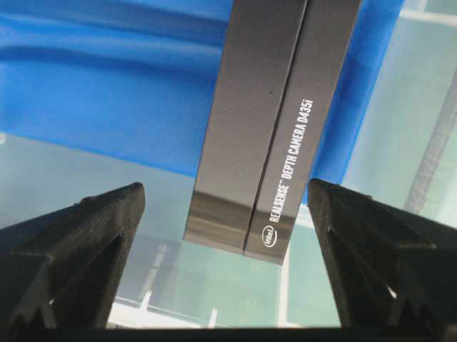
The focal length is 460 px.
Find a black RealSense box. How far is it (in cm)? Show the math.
Pixel: (284, 49)
Endpoints: (213, 104), (321, 132)
Apparent size = √((321 − 213)² + (132 − 104)²) = 112 px
Physical size ≈ 5.0 cm
Distance = focal length × physical size / apparent size = 460 × 5.0 / 112 = 20.5 cm
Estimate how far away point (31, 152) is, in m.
0.332
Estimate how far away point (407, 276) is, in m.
0.089
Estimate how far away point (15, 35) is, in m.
0.301
